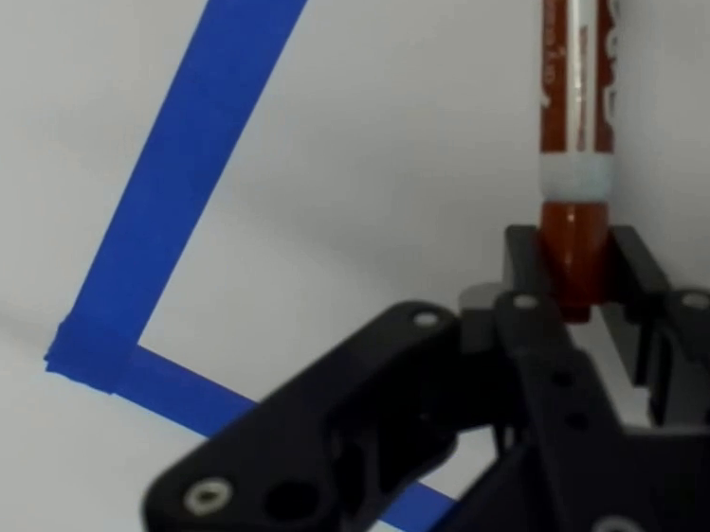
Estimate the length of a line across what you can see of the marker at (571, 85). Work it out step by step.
Actual size ≈ 1.7 cm
Endpoints: (541, 85), (614, 87)
Apparent size = √((614 − 541)² + (87 − 85)²) = 73 px
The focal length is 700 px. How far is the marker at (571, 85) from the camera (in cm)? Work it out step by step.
Distance = focal length × actual size / apparent size = 700 × 1.7 / 73 = 16.3 cm
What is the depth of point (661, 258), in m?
0.210
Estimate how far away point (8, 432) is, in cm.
25.5
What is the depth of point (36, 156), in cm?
21.1
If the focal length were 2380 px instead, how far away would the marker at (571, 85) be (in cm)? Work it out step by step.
Distance = focal length × actual size / apparent size = 2380 × 1.7 / 73 = 55.4 cm
